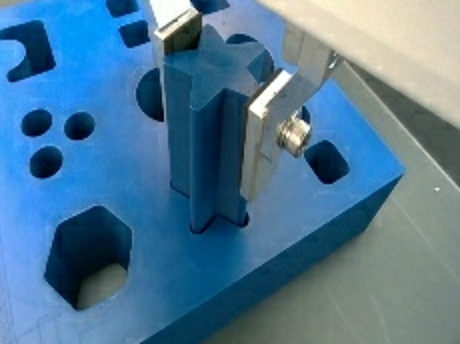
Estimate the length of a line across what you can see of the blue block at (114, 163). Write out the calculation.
Actual size ~ 23.8 cm
Edges: (8, 9), (223, 322)
Size in the image = sqrt((223 - 8)**2 + (322 - 9)**2) = 380 px
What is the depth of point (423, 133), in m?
0.260
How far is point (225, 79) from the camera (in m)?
0.118
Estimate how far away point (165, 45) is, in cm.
11.8
